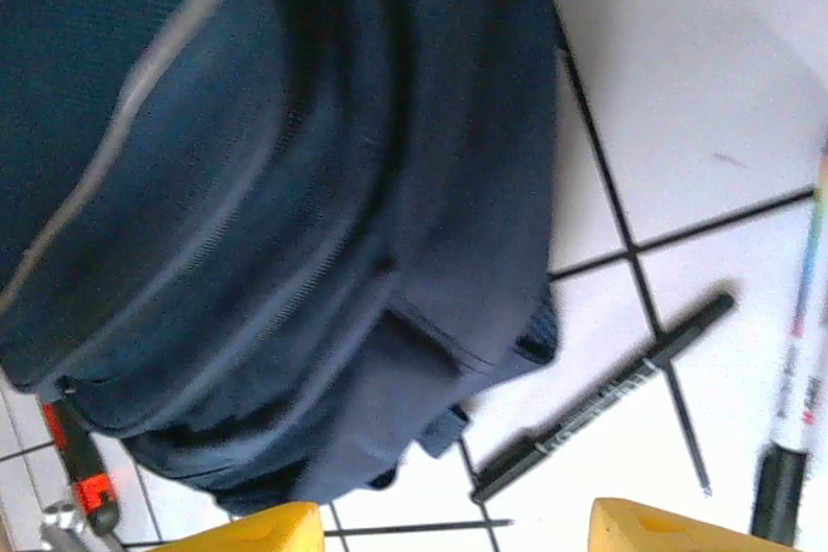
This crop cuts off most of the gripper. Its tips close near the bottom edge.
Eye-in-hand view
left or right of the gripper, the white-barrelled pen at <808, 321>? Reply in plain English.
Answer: Aligning the TCP with the white-barrelled pen at <808, 321> requires a shift to the right.
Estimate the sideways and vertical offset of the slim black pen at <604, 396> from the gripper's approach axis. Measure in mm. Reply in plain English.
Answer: The sideways and vertical offset from the gripper's axis to the slim black pen at <604, 396> is 60mm right and 48mm down.
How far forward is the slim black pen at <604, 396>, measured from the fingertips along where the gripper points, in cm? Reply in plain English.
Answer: The remaining forward travel before the fingers are even with the slim black pen at <604, 396> is 11.2cm.
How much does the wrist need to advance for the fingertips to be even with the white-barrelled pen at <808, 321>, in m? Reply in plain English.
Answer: Moving straight along its axis, the tool tip reaches the level of the white-barrelled pen at <808, 321> after 0.092m.
